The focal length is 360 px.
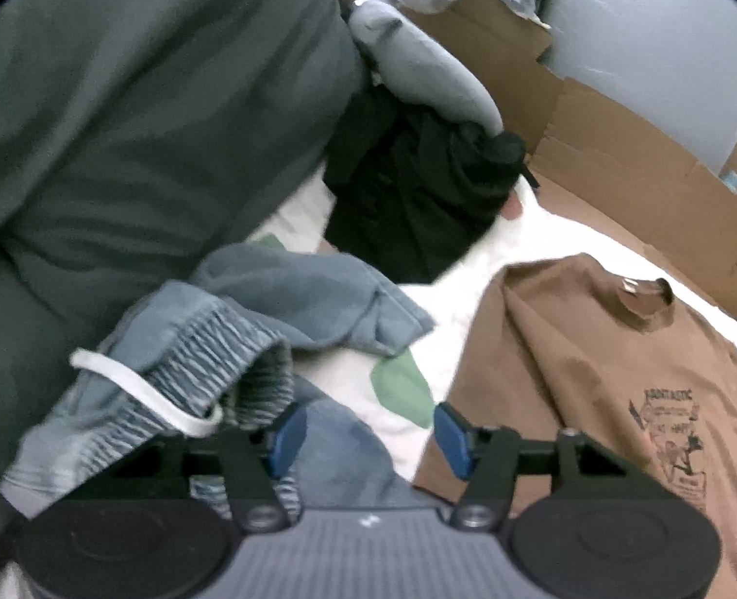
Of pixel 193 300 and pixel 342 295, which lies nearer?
pixel 193 300

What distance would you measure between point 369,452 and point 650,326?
1.400 feet

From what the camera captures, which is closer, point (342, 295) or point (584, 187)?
point (342, 295)

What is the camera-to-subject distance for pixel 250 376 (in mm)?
252

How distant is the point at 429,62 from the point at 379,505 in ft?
1.54

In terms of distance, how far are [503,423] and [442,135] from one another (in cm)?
33.1

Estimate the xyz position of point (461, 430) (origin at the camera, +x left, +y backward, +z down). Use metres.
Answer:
(-0.027, -0.094, 0.037)

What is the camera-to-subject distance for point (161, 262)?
0.948 feet

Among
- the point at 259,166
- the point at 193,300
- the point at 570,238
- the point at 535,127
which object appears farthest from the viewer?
the point at 535,127

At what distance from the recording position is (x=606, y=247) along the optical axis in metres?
0.48

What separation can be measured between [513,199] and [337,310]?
291 mm

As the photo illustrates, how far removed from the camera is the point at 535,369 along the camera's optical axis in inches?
12.95

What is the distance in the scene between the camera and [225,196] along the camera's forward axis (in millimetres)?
337

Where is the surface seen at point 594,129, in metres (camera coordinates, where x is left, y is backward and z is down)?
(-0.415, -0.513, -0.325)

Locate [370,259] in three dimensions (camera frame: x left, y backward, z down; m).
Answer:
(-0.002, -0.389, -0.043)

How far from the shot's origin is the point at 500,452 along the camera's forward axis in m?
0.08

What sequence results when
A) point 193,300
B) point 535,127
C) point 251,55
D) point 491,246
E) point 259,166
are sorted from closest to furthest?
point 193,300, point 251,55, point 259,166, point 491,246, point 535,127

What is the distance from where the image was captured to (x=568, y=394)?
0.962 feet

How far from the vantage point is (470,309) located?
371 mm

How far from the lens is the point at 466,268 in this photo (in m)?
0.40

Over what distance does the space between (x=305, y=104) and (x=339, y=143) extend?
6.6cm

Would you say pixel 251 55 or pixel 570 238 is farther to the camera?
pixel 570 238

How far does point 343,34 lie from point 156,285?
361mm
